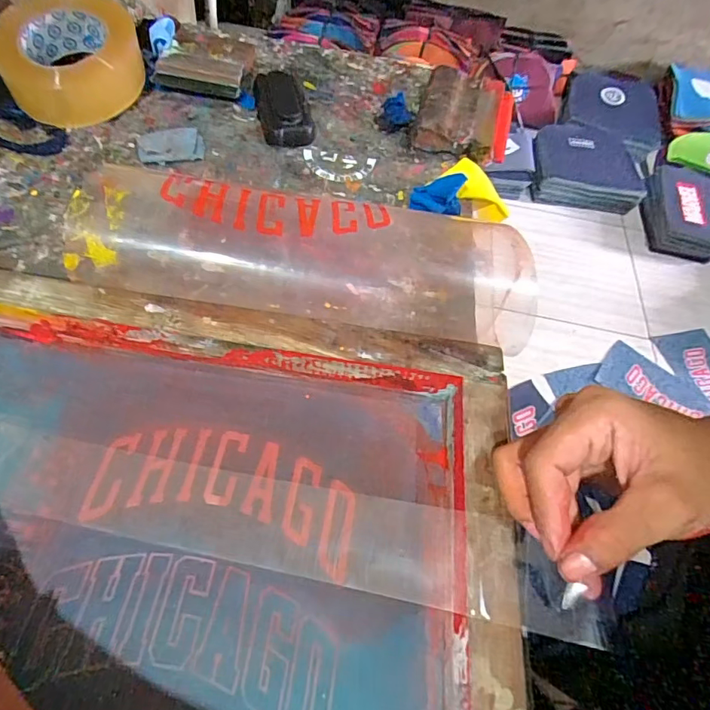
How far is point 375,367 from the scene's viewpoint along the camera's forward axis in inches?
12.91

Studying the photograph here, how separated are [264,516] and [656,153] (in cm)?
199.9

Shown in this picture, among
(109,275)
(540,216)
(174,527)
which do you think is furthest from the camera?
(540,216)

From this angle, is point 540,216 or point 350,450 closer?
point 350,450

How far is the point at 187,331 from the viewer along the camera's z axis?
315 millimetres

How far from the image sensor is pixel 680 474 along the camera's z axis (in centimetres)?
24.2

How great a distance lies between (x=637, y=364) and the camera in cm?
130.2

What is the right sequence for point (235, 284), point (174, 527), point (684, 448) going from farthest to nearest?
point (235, 284), point (174, 527), point (684, 448)

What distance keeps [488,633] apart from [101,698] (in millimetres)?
196

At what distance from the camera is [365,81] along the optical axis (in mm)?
568

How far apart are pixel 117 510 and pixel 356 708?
0.555 feet

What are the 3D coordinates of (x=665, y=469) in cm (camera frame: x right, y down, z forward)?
(14.1, 5.1, 24.3)

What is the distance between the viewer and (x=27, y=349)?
0.328 meters

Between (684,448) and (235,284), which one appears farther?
(235,284)

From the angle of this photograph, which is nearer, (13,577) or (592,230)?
(13,577)

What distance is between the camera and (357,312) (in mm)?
393

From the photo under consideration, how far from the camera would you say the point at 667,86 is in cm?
194.1

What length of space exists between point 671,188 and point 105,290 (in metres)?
1.870

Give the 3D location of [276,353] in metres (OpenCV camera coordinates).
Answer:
(-0.054, -0.002, 0.324)

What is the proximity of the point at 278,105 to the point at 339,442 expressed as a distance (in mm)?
378

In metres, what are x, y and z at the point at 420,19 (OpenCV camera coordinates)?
(0.218, -1.134, 1.592)

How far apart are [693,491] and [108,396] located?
1.094 feet

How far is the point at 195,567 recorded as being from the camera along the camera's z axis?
0.923 feet
